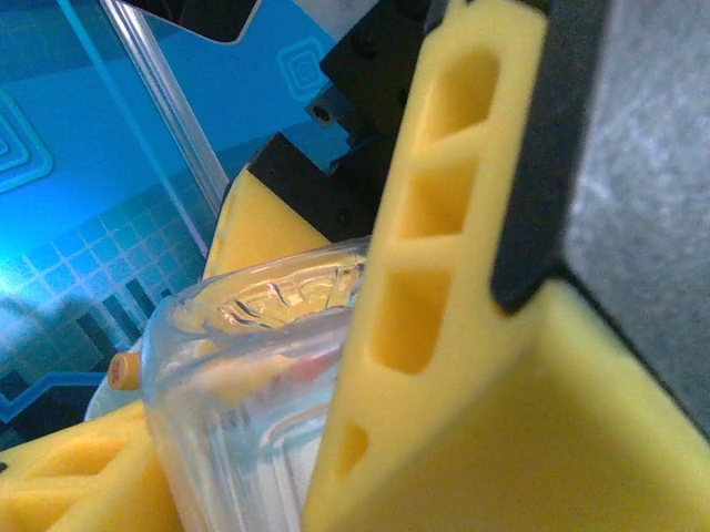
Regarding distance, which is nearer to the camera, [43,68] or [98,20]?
[43,68]

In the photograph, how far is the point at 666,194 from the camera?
0.104 feet

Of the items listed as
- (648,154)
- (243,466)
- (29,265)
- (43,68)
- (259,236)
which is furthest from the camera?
(43,68)

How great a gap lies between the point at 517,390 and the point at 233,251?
0.330 feet

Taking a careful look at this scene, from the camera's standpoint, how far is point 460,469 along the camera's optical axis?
3.4 centimetres

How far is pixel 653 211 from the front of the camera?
3.1 cm

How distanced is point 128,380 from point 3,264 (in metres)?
0.313

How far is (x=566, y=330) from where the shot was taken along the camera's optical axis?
28 mm

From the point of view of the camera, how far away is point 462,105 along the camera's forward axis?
0.046 metres

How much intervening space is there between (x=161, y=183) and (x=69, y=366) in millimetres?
315

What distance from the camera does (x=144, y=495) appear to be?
6.3 centimetres

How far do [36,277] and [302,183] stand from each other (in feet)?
1.879

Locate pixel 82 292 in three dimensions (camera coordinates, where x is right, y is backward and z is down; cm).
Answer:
(-37.7, -59.2, 3.7)

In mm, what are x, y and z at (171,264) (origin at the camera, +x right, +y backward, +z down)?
(-306, -718, -2)

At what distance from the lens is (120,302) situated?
63.6cm

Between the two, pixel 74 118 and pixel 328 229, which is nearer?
pixel 328 229

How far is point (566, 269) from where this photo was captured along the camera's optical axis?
2.8cm

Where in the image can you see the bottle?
(243,389)
